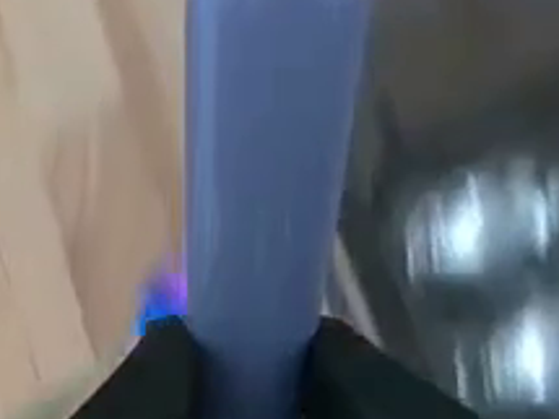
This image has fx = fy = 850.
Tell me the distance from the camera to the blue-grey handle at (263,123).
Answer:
85 mm.
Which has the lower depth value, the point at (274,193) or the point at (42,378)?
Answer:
I'd say the point at (274,193).
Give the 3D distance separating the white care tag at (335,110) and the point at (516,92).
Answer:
I can't find the white care tag in this picture.
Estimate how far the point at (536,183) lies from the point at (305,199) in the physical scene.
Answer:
~201 mm
